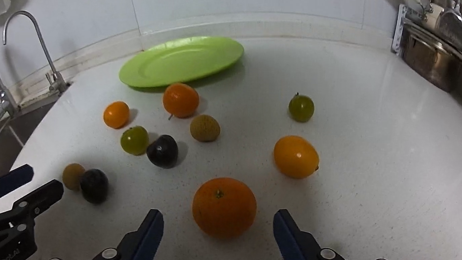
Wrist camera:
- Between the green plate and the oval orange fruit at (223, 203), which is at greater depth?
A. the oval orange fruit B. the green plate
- B
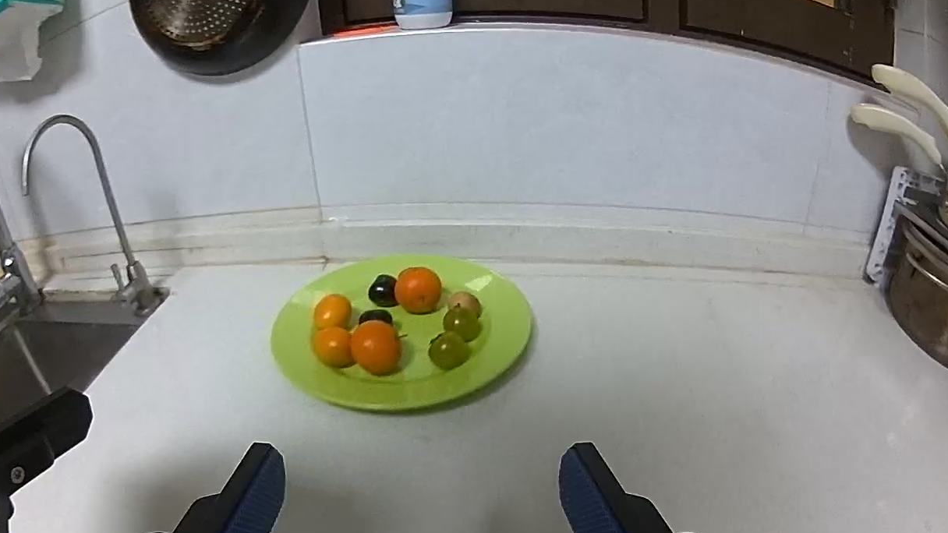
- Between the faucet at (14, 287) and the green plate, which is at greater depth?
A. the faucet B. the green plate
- A
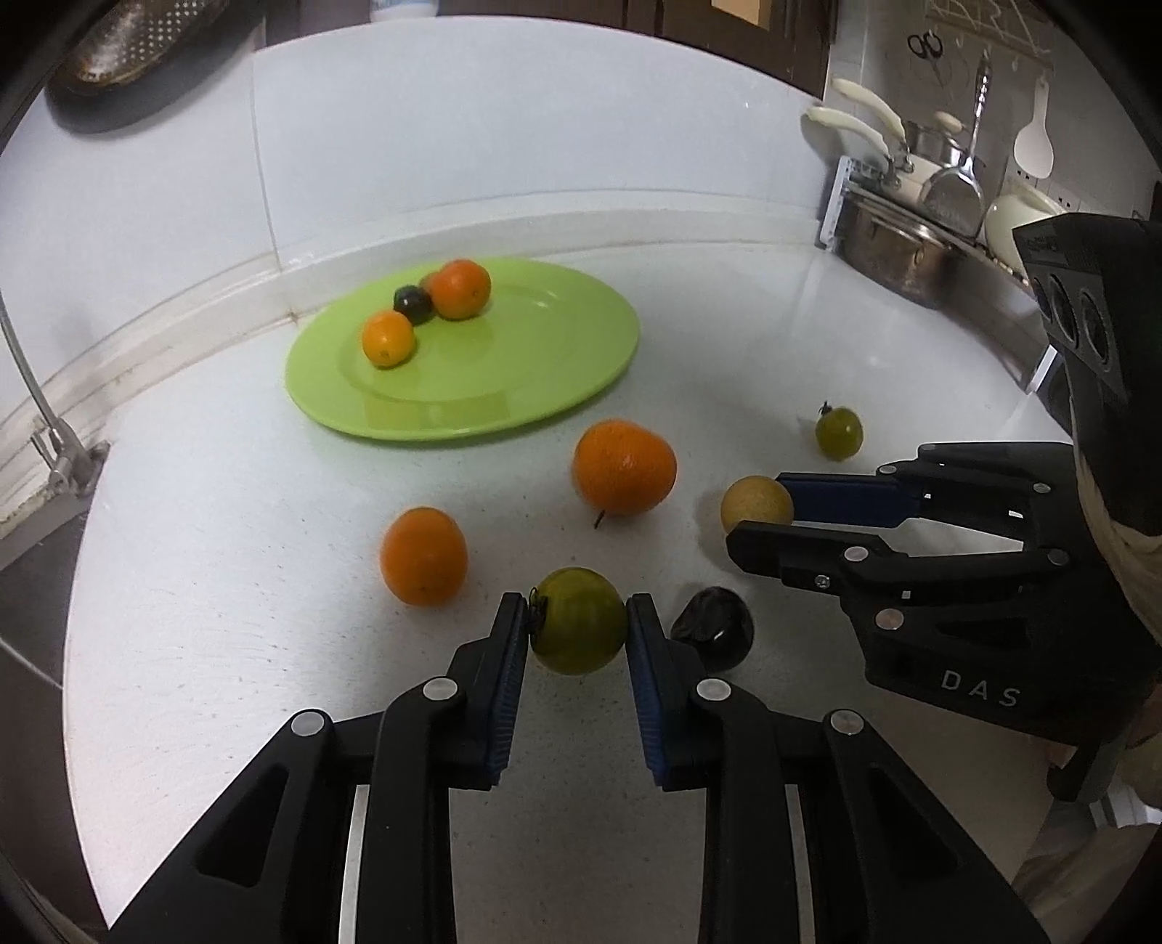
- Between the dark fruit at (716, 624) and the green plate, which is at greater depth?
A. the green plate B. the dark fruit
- A
